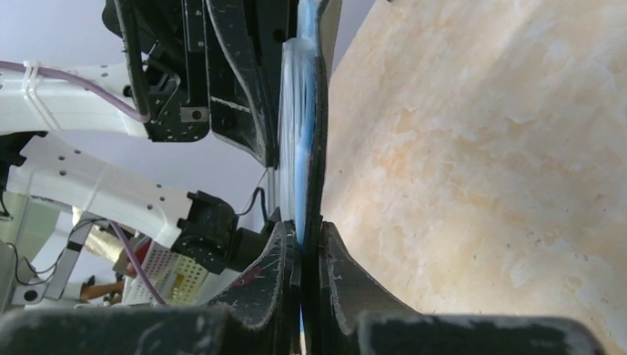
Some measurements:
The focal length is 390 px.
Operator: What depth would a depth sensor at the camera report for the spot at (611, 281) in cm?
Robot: 17.6
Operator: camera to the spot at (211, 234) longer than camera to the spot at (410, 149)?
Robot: yep
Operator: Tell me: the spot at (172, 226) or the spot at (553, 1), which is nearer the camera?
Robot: spot at (553, 1)
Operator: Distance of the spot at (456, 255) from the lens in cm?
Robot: 27.0
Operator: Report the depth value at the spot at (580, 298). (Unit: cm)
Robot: 18.5
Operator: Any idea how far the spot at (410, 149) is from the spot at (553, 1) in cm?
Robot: 16.1
